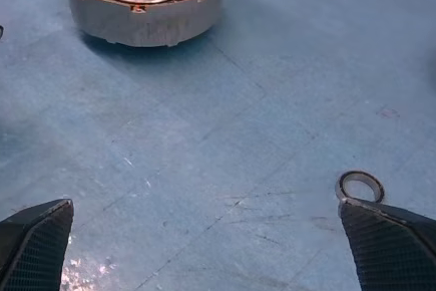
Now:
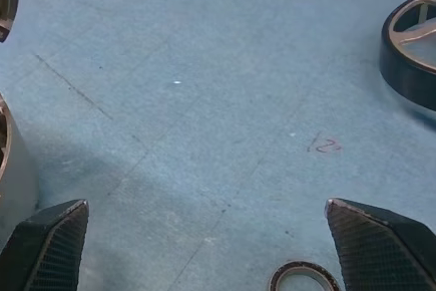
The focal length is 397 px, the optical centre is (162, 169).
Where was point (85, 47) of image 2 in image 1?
out of view
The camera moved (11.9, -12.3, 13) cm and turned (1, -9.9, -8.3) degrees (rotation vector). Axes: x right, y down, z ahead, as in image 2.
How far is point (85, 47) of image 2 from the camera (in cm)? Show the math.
In image 1: out of view, so can't triangulate
Depth by eye ≈ 20.9 cm
